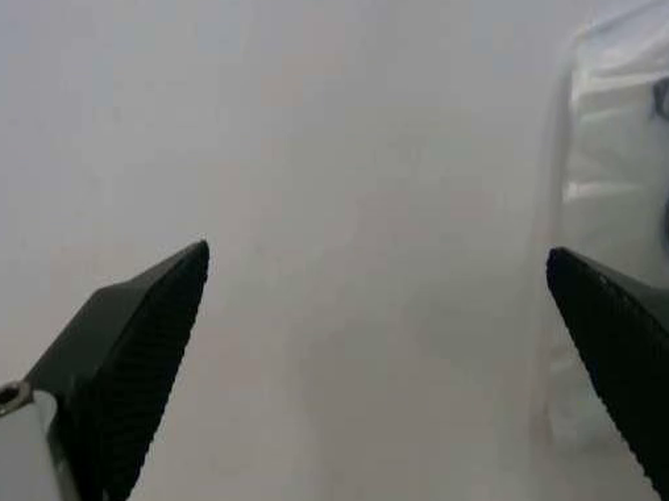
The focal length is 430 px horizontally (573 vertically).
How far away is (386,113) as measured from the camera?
41.1 centimetres

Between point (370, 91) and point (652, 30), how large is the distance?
10.24 inches

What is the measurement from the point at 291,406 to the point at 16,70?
0.368 m

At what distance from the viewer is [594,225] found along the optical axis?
43.3 cm

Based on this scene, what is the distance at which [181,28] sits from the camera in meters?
0.389

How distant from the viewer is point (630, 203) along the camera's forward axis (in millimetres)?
426

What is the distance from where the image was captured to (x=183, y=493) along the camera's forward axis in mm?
522

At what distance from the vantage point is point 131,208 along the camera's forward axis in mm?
430

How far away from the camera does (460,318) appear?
1.542 ft

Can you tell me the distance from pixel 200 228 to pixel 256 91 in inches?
4.65

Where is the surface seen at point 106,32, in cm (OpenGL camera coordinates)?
(-20.6, 14.8, -38.9)

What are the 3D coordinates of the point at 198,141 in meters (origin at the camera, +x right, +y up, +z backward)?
(-0.131, 0.079, -0.415)

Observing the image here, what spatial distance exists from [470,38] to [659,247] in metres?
0.261

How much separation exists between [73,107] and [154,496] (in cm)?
34.7

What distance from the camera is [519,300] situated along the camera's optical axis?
0.465 m

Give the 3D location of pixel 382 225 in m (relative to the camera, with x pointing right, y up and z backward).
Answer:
(0.050, 0.019, -0.440)

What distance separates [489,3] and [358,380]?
31.9 cm

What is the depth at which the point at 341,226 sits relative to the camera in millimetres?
440
